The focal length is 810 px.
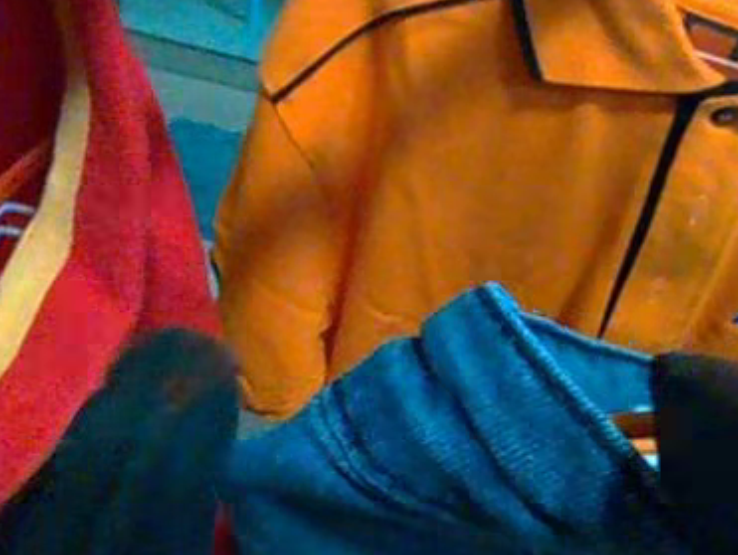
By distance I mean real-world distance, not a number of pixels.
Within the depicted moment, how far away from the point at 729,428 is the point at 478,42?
0.29 metres

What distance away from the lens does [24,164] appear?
0.22 m

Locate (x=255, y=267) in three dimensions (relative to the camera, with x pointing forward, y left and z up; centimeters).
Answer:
(44.0, 6.2, 0.5)

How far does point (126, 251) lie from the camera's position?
0.732 feet

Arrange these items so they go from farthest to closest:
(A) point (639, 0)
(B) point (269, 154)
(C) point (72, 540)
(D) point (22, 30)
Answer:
(B) point (269, 154)
(A) point (639, 0)
(D) point (22, 30)
(C) point (72, 540)

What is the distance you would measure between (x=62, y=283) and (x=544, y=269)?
0.25 metres

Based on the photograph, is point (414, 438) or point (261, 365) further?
point (261, 365)

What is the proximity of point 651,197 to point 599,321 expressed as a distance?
7.3cm

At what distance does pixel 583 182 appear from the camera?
36.5 centimetres

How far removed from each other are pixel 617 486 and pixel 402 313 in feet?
1.12

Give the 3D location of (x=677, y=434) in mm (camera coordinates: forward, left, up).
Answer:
(92, -36, -18)

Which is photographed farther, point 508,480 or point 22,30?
point 22,30

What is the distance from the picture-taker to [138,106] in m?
0.22

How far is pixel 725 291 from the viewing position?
37.8 cm

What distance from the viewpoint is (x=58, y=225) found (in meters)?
0.22

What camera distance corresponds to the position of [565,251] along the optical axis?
39.1 centimetres

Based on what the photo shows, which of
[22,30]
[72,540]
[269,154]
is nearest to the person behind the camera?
[72,540]

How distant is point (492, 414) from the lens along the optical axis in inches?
4.28

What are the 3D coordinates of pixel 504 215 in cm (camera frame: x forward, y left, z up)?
(39.3, -6.6, 3.0)

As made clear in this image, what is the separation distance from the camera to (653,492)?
0.318 ft

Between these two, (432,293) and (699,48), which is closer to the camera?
(699,48)

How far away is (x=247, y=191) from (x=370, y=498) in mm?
307

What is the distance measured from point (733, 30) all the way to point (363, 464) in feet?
0.89
